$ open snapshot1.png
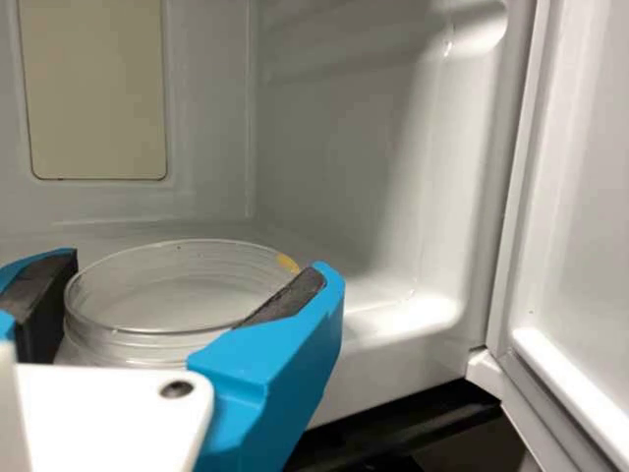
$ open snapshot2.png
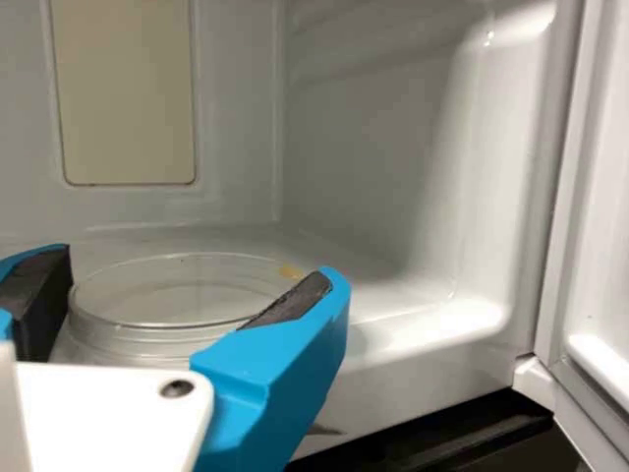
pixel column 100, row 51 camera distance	332 millimetres
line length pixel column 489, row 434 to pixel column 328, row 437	71 millimetres
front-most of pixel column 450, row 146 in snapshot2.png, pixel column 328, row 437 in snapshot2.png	pixel column 328, row 437 in snapshot2.png
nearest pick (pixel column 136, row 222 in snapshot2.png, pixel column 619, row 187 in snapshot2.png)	pixel column 619, row 187 in snapshot2.png
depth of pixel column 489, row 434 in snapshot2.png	185 millimetres
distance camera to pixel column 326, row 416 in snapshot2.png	161 millimetres
